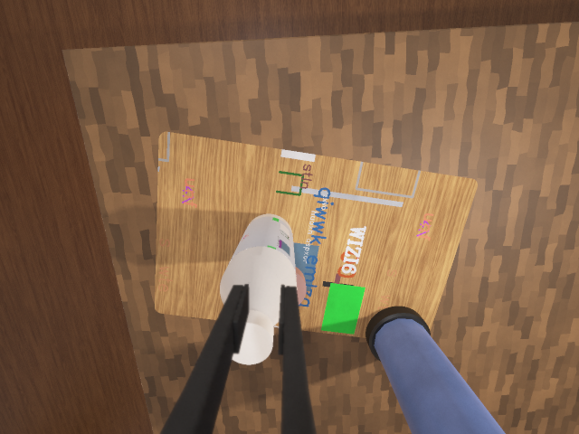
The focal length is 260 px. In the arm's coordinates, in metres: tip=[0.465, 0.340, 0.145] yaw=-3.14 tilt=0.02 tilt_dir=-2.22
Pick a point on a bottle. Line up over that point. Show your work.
Bottle: pixel (264, 279)
Going straight down, the gripper lands at: (278, 204)
Gap right in the picture ~ -0.005 m
Gap up in the picture ~ -0.023 m
Picture right, in the arm's axes = (cos(yaw), sin(yaw)) = (cos(-3.14), sin(-3.14)) = (-1.000, -0.002)
Picture up, in the arm's axes = (-sin(yaw), cos(yaw)) = (0.002, -1.000)
Move = gap right * picture right + gap up * picture up = -0.005 * (-1.000, -0.002) + (-0.023) * (0.002, -1.000) = (0.005, 0.023) m
Goal = tip + move = (0.465, 0.340) + (0.005, 0.023) = (0.470, 0.363) m
Distance to move = sqrt(0.005**2 + 0.023**2) = 0.024 m
Lined up already (within 0.02 m)? 0.024 >= 0.02, so no
